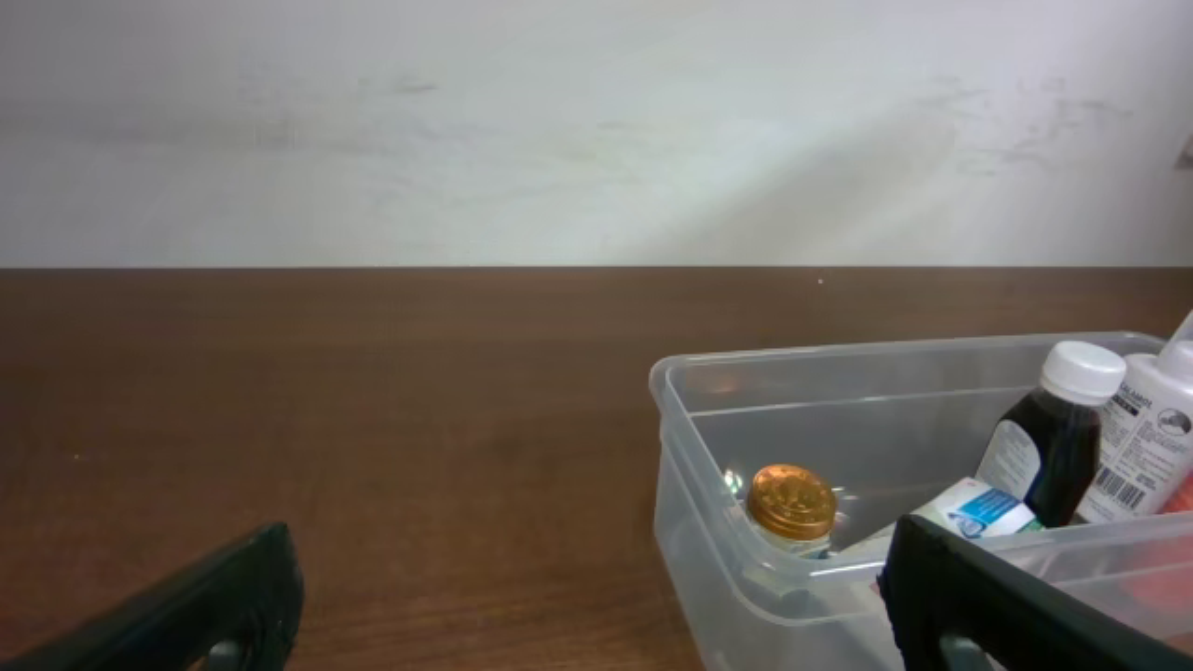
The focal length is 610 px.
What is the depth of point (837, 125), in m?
0.614
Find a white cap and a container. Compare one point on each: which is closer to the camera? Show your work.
White cap: at (1083, 373), depth: about 29.1 cm
Container: at (877, 412), depth: about 34.3 cm
Compare the depths: 29.1 < 34.3
Closer: white cap
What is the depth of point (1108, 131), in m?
0.672
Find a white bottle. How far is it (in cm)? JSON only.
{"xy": [1145, 466], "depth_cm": 31.8}
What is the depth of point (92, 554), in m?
0.289
